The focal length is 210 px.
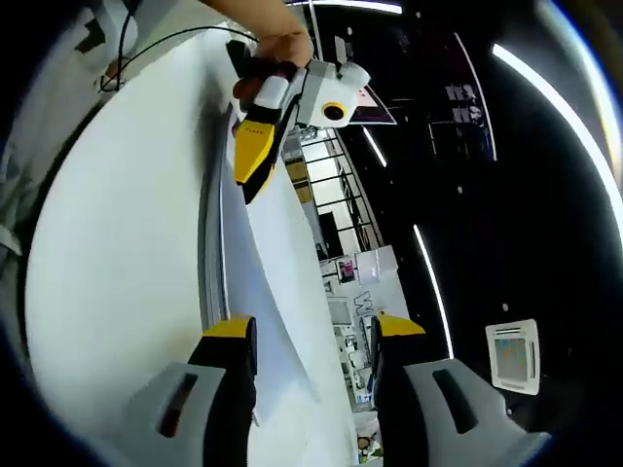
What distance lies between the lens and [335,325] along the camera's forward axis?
2.02 meters

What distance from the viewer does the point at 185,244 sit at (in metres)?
0.11

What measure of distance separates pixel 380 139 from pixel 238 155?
16.936 ft

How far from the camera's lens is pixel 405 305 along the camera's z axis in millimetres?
4762

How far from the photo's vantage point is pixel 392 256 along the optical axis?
5360 millimetres

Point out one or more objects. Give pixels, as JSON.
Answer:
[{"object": "thin dark cable", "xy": [164, 39]}]

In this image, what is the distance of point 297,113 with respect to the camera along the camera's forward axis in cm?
21.1

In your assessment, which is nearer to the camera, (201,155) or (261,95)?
(261,95)

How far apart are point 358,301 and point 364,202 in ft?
9.31

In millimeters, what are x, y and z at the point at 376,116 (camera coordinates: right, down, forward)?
(200, -357, 549)

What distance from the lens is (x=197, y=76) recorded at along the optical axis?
0.473 ft

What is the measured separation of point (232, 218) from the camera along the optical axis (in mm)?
160

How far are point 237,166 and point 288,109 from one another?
0.356 feet

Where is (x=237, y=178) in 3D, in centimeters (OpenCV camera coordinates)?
(-5.3, -3.6, 13.3)

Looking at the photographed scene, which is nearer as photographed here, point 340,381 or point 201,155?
point 201,155

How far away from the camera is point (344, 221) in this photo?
19.888 ft

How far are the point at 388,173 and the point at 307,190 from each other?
2.40 meters

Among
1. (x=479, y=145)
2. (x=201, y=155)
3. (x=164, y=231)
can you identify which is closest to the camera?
(x=164, y=231)
